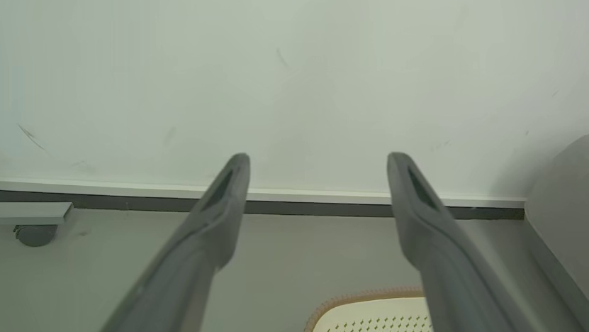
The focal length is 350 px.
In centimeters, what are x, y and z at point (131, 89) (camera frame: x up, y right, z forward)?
(14.4, -30.7, 66.0)

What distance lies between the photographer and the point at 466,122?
2.449 feet

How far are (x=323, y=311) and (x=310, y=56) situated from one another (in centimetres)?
44.3

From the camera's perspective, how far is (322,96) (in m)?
0.69

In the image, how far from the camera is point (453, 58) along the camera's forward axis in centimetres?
66.6

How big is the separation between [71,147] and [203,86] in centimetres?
30.4

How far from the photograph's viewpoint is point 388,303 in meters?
0.53

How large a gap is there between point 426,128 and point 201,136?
0.48 metres

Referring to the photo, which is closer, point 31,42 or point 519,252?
point 31,42

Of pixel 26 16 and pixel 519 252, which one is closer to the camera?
pixel 26 16

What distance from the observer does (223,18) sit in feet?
1.98

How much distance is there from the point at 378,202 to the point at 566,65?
509mm

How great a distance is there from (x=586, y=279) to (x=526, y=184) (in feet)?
1.04

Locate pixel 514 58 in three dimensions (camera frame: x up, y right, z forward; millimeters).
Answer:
(222, 455, 672)

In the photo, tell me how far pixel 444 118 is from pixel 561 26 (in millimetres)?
289

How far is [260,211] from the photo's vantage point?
0.83 m

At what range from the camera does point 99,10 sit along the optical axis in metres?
0.58

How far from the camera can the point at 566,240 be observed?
637 mm

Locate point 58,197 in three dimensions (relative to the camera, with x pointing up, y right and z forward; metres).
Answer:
(-0.067, -0.505, 0.755)

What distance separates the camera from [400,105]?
0.71 metres
